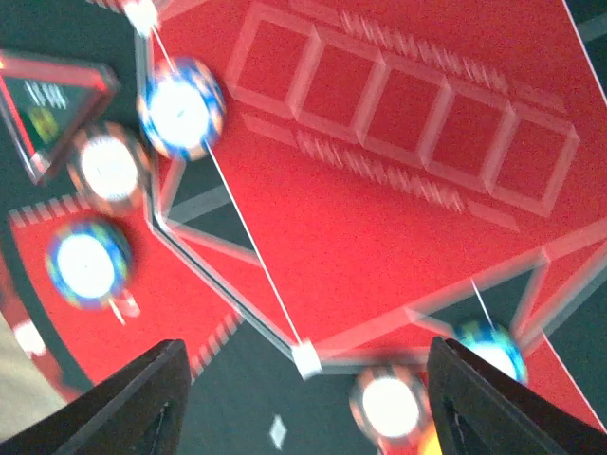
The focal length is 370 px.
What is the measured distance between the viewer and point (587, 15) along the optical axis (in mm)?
193

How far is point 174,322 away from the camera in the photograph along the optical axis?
204mm

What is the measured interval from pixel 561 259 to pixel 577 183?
4.2cm

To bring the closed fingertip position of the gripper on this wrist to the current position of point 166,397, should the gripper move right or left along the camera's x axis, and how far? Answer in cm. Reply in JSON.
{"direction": "left", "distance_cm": 3.2}

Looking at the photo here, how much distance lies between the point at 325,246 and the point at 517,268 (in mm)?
106

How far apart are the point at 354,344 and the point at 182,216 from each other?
0.386 ft

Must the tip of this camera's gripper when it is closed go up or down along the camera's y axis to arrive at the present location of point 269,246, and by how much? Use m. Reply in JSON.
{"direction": "up", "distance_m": 0.024}

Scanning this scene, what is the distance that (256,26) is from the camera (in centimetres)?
19.5

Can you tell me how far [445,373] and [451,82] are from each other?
164 mm

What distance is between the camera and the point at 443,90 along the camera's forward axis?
196 mm

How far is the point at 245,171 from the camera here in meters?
0.20

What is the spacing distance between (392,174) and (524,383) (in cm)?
13.8

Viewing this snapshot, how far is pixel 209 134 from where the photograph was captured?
0.609 ft

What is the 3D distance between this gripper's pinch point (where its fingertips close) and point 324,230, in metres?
0.11

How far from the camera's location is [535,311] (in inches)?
7.98

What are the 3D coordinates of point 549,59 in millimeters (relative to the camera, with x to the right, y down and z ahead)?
(132, -90, 195)

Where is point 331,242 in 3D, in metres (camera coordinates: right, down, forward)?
(0.016, 0.008, 0.201)

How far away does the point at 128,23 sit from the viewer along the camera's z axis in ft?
0.64

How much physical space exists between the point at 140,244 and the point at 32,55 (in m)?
0.12

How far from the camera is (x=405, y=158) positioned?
0.20 metres

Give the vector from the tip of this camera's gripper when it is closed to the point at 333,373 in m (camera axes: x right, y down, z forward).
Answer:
(0.016, 0.047, 0.110)

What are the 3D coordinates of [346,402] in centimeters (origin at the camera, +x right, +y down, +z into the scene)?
(2.5, 9.8, 20.6)
